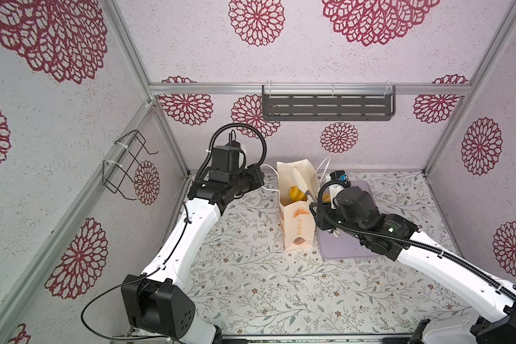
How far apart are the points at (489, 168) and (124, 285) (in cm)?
110.4
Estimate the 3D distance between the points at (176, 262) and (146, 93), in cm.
76.9
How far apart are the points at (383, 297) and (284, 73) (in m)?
0.854
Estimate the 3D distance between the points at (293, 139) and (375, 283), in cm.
67.8
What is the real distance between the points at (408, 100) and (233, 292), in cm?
97.5
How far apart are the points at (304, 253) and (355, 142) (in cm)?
56.1
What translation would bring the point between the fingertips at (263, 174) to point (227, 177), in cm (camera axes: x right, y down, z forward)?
-5.7, 2.3, -21.2
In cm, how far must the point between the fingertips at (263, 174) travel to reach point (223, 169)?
22.6
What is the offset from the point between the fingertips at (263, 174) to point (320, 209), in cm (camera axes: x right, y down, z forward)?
16.4, 9.9, -17.6
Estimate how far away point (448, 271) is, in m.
0.450
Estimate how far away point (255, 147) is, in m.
1.172
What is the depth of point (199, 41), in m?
0.837
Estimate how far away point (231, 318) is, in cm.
82.2
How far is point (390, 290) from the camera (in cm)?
88.1
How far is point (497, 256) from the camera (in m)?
0.866
